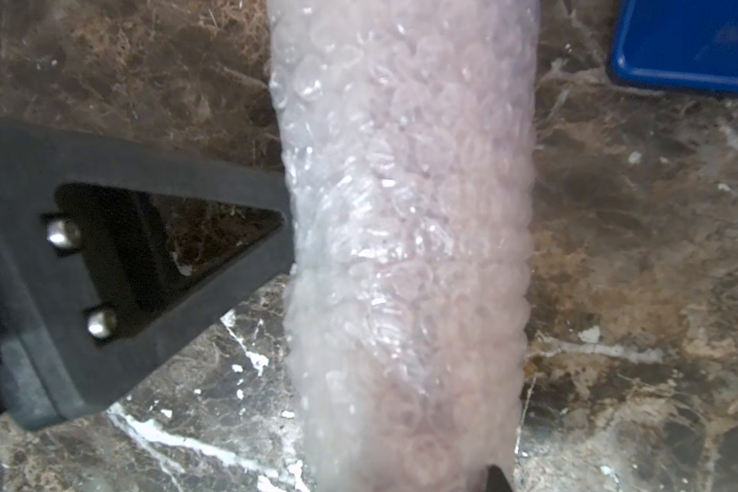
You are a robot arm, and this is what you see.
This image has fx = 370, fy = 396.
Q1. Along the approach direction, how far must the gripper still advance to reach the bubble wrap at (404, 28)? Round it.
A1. around 3 centimetres

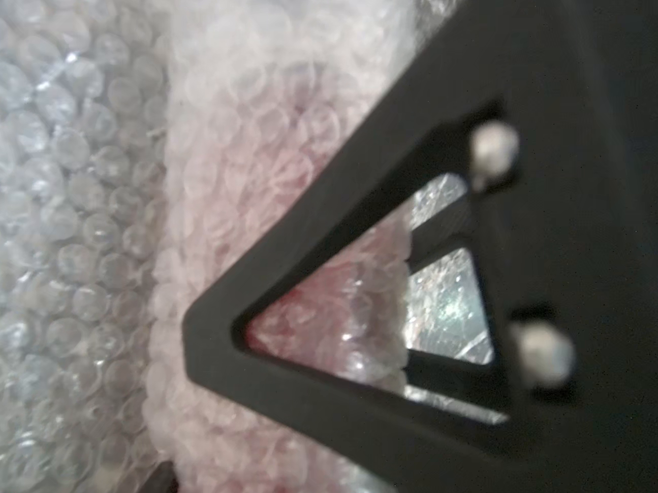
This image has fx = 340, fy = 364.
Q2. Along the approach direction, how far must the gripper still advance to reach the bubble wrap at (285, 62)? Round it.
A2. around 2 centimetres

